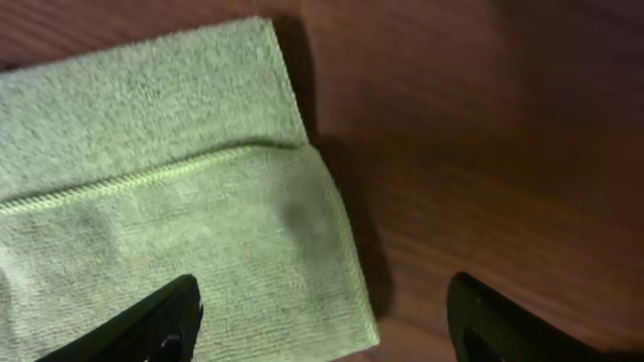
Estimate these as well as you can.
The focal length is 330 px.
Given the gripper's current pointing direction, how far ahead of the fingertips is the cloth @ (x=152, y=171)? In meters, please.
about 0.06 meters
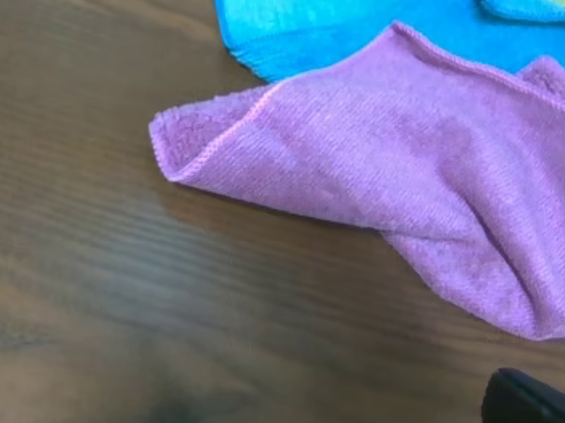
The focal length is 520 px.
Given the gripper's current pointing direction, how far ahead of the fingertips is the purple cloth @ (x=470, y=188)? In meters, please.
about 0.15 meters
